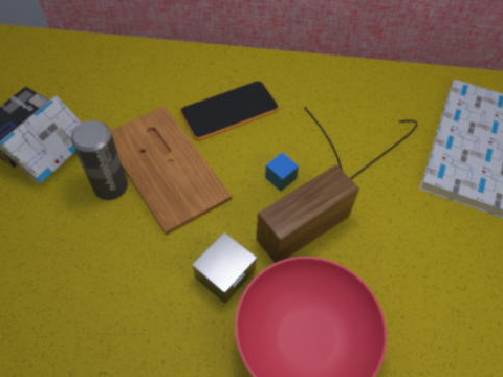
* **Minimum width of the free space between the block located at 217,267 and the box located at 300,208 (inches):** 1.2
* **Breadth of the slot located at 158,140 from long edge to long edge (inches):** 0.6
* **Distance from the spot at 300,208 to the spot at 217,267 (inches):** 5.4
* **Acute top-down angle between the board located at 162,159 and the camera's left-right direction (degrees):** 56
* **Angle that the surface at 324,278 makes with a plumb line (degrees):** 38
